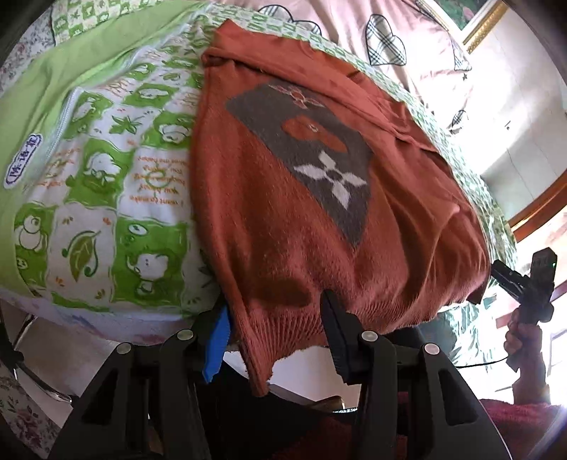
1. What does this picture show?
A wide-angle view shows a garment laid out on patterned fabric, with black gripper jaws at the bottom and a hand holding a black device at the right.
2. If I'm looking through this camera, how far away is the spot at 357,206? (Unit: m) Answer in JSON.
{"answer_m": 0.163}
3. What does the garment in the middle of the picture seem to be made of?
It seems to be made of knitted fabric.
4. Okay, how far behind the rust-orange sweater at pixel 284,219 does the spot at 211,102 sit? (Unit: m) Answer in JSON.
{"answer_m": 0.026}
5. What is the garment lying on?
Green-and-white patterned fabric
